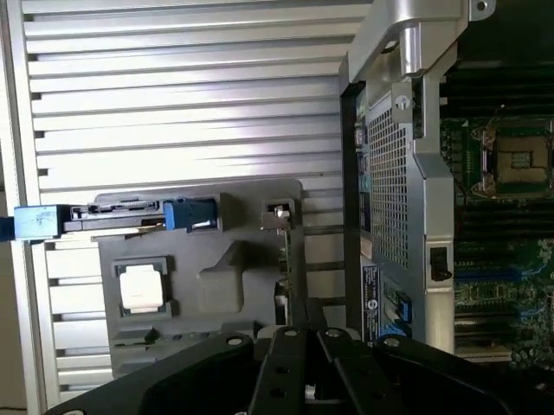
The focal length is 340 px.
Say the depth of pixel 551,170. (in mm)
341 millimetres
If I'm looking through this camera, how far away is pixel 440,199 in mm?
191 millimetres
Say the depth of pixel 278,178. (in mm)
355 millimetres
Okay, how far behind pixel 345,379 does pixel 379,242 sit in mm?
199 millimetres
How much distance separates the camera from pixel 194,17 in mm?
346 millimetres
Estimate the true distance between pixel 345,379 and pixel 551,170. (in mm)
379 millimetres
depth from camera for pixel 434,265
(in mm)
194 millimetres
